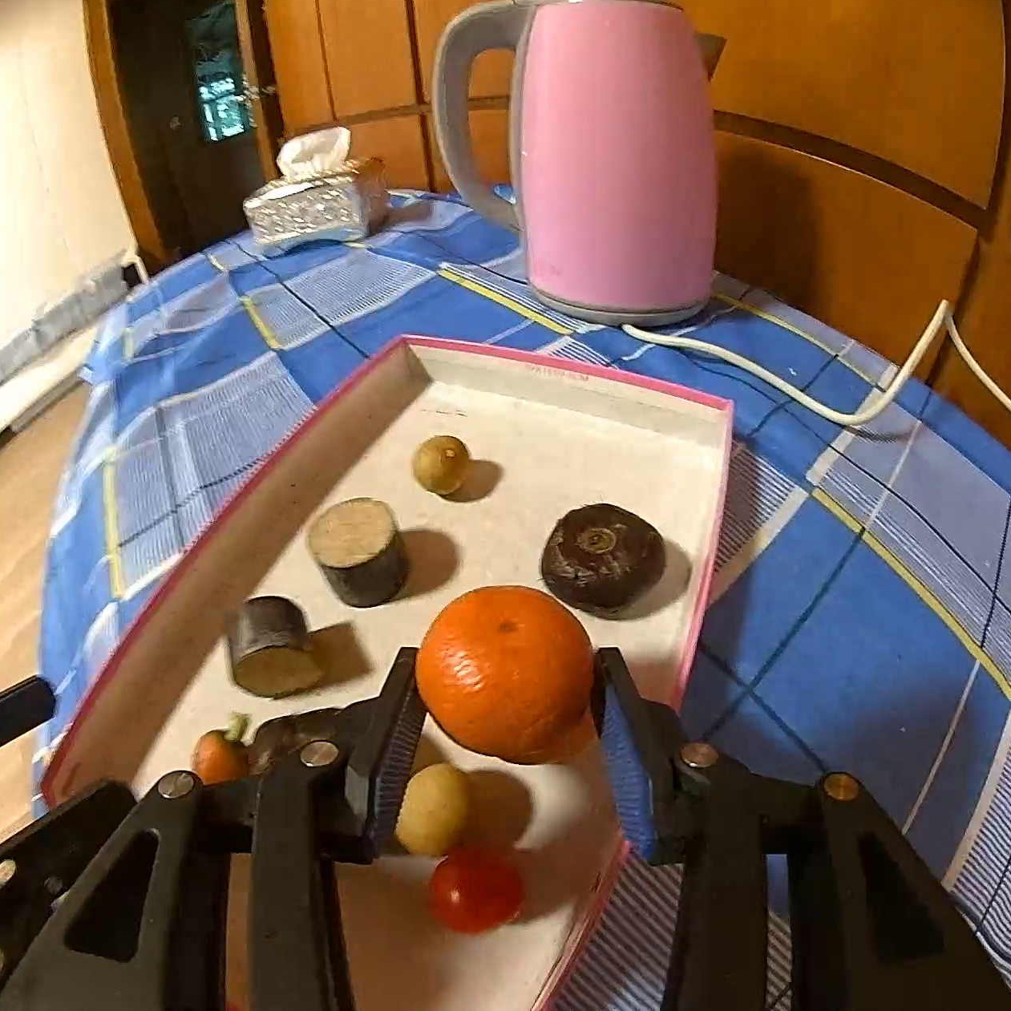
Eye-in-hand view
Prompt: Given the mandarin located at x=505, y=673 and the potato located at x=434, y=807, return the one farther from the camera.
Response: the potato

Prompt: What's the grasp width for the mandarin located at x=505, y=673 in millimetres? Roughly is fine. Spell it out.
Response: thirty-nine millimetres

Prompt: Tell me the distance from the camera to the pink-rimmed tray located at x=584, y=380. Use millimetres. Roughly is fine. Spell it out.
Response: two hundred thirty-nine millimetres

